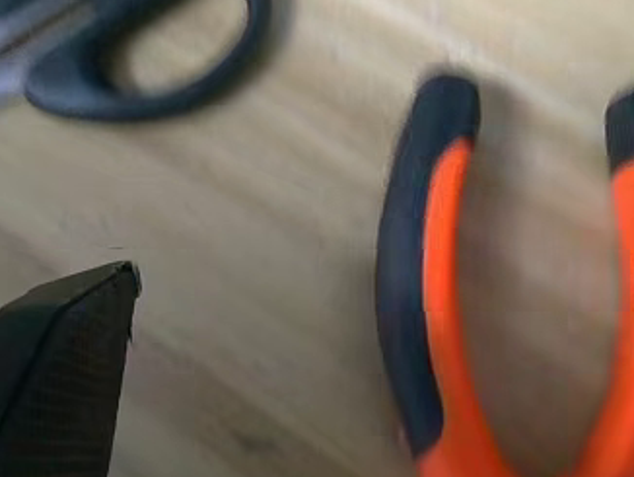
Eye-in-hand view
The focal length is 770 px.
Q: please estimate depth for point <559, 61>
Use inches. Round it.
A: 6 inches.
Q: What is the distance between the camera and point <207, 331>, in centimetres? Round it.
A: 15 centimetres.
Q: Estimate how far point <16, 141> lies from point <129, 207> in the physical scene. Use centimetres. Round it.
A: 3 centimetres.
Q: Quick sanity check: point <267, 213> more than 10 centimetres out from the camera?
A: Yep.
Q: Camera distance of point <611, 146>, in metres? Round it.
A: 0.15 metres.
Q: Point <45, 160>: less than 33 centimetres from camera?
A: Yep.
